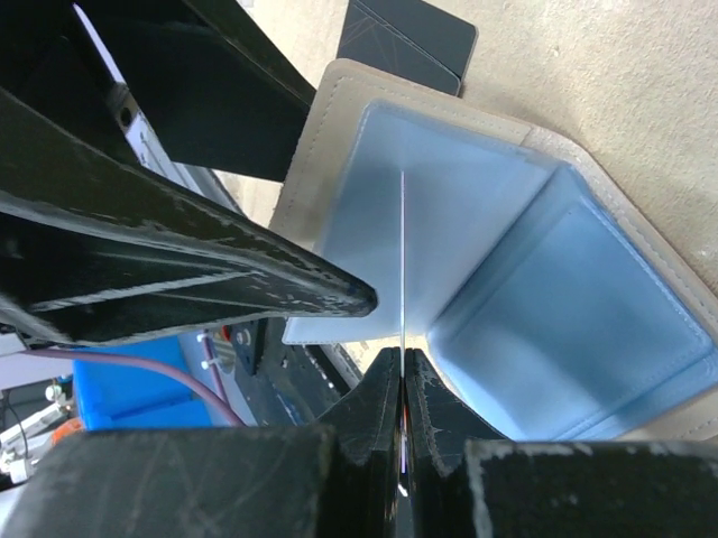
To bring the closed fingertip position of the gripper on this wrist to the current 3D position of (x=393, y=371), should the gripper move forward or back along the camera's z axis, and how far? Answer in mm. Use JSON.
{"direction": "back", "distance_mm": 32}

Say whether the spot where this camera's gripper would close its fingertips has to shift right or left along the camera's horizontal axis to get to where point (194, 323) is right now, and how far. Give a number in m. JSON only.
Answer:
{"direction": "left", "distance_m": 0.058}

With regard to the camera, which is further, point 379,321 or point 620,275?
point 379,321

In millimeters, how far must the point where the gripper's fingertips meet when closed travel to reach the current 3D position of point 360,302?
29

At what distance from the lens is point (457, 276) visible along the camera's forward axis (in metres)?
0.170

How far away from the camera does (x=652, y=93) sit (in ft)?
0.393

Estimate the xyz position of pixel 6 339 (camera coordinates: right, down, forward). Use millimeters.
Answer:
(-233, 47, 347)

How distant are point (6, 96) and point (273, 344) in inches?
11.86

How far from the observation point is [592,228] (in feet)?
0.439

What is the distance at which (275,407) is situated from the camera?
38.1 cm

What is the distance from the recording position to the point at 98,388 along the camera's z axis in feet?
1.842

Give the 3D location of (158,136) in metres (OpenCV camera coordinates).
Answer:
(-0.061, -0.041, 0.158)

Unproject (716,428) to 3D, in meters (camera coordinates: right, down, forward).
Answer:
(0.093, 0.042, 0.116)

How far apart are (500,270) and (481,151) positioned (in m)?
0.045

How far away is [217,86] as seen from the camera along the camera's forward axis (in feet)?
0.441

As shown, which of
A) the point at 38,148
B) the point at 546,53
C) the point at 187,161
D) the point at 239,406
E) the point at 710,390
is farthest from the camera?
the point at 239,406

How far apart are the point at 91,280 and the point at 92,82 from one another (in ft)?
0.180

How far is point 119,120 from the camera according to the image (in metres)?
0.145

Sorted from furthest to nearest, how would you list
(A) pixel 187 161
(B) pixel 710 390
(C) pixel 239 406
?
(C) pixel 239 406 → (A) pixel 187 161 → (B) pixel 710 390

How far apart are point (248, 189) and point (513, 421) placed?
10.90 inches

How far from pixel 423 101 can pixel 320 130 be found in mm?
27

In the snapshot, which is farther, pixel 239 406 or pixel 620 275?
pixel 239 406

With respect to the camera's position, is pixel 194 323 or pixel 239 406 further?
pixel 239 406

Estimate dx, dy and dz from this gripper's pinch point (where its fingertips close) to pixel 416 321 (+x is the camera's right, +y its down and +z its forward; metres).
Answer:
(0.008, -0.008, 0.039)

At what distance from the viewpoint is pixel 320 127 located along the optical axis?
122mm

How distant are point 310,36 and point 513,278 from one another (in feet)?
0.608

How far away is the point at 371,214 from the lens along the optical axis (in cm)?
14.2
